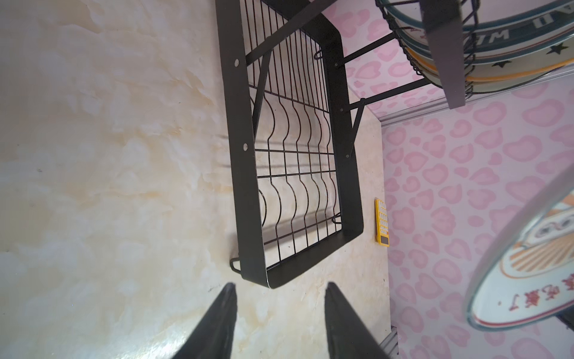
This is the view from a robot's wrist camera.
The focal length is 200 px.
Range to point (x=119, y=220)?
Roughly 19.3 cm from the viewpoint.
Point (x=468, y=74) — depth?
Depth: 21.1 cm.
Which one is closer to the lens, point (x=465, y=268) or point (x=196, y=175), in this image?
Going with point (x=196, y=175).
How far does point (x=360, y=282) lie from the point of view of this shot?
Close to 54.2 cm.
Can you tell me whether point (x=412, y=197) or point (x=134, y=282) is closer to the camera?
Point (x=134, y=282) is closer to the camera.
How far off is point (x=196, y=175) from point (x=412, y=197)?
They're about 77.7 cm apart.
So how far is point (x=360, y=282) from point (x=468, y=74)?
Looks like 49.1 cm.
